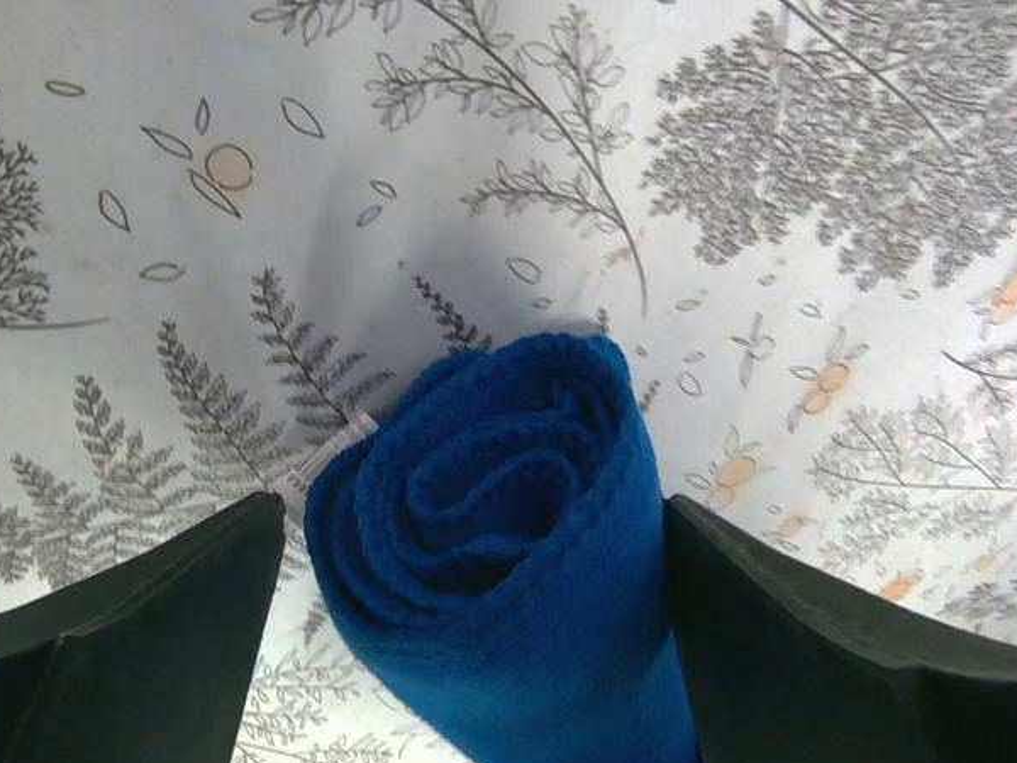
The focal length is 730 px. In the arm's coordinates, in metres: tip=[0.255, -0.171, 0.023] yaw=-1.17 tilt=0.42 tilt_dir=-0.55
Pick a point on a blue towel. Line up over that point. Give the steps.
Blue towel: at (485, 512)
Going straight down, the gripper lands at: (468, 509)
Offset right in the picture ≈ 0.001 m
Offset up in the picture ≈ 0.006 m
Picture right, in the arm's axes = (cos(yaw), sin(yaw)) = (cos(-1.17), sin(-1.17)) = (0.390, -0.921)
Picture up, in the arm's axes = (-sin(yaw), cos(yaw)) = (0.921, 0.390)
Move = offset right × picture right + offset up × picture up = 0.001 × (0.390, -0.921) + 0.006 × (0.921, 0.390) = (0.006, 0.001) m
Target = tip + move = (0.255, -0.171) + (0.006, 0.001) = (0.261, -0.170) m
Length of the move = √(0.006² + 0.001²) = 0.006 m
Lined up before moving (within 0.02 m)? 0.006 < 0.02, so yes
